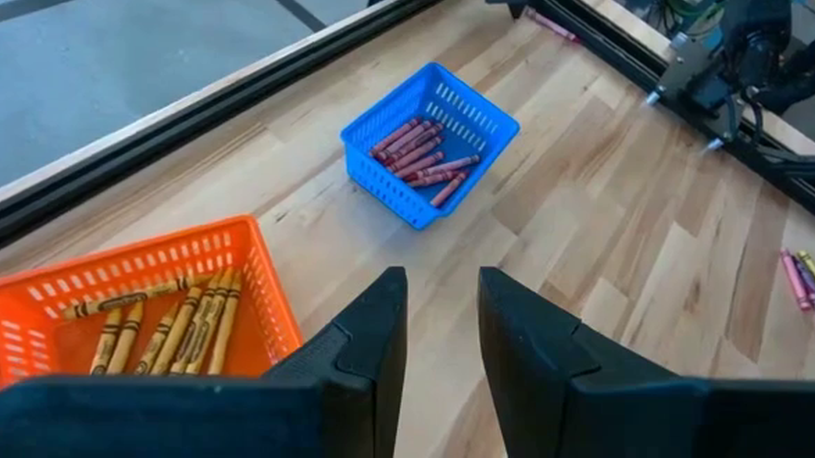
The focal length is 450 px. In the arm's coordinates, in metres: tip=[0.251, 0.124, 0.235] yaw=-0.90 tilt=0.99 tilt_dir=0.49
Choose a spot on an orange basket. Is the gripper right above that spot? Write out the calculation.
Orange basket: pixel (36, 344)
Spot straight below the gripper: (324, 441)
Gap right in the image: about -0.183 m
Gap up in the image: about 0.042 m
Image right, in the arm's axes = (cos(yaw), sin(yaw)) = (cos(-0.90), sin(-0.90)) = (0.622, -0.783)
Image up, in the arm's axes = (-sin(yaw), cos(yaw)) = (0.783, 0.622)
Move = gap right * image right + gap up * image up = -0.183 * (0.622, -0.783) + 0.042 * (0.783, 0.622) = (-0.081, 0.169) m
Goal = tip + move = (0.251, 0.124) + (-0.081, 0.169) = (0.170, 0.293) m
Distance to move = sqrt((-0.081)^2 + 0.169^2) = 0.187 m
Lined up (within 0.02 m)? 0.187 >= 0.02, so no
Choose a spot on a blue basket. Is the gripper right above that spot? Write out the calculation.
Blue basket: pixel (435, 97)
Spot straight below the gripper: (324, 441)
Gap right in the image: about 0.077 m
Gap up in the image: about 0.326 m
Image right, in the arm's axes = (cos(yaw), sin(yaw)) = (cos(-0.90), sin(-0.90)) = (0.622, -0.783)
Image up, in the arm's axes = (-sin(yaw), cos(yaw)) = (0.783, 0.622)
Move = gap right * image right + gap up * image up = 0.077 * (0.622, -0.783) + 0.326 * (0.783, 0.622) = (0.303, 0.142) m
Goal = tip + move = (0.251, 0.124) + (0.303, 0.142) = (0.554, 0.266) m
Distance to move = sqrt(0.303^2 + 0.142^2) = 0.335 m
Lined up (within 0.02 m)? 0.335 >= 0.02, so no
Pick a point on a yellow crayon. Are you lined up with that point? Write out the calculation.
Yellow crayon: pixel (114, 318)
Spot straight below the gripper: (324, 441)
Gap right in the image: about -0.149 m
Gap up in the image: about 0.065 m
Image right, in the arm's axes = (cos(yaw), sin(yaw)) = (cos(-0.90), sin(-0.90)) = (0.622, -0.783)
Image up, in the arm's axes = (-sin(yaw), cos(yaw)) = (0.783, 0.622)
Move = gap right * image right + gap up * image up = -0.149 * (0.622, -0.783) + 0.065 * (0.783, 0.622) = (-0.042, 0.157) m
Goal = tip + move = (0.251, 0.124) + (-0.042, 0.157) = (0.209, 0.281) m
Distance to move = sqrt((-0.042)^2 + 0.157^2) = 0.163 m
Lined up (within 0.02 m)? 0.163 >= 0.02, so no
